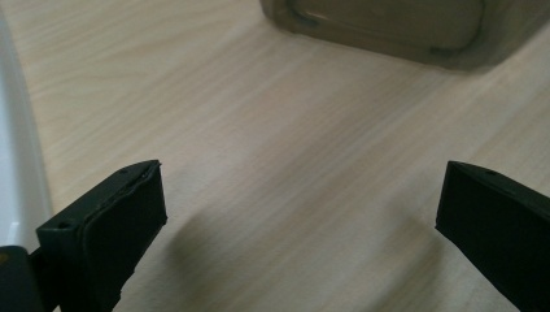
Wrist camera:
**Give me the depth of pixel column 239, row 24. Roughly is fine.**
16 cm.

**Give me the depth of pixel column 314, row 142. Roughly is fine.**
12 cm.

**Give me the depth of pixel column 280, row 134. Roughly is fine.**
12 cm.

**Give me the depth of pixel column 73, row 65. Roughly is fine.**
15 cm.

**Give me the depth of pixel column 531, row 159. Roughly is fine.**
11 cm.

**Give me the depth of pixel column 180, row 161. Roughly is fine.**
12 cm.

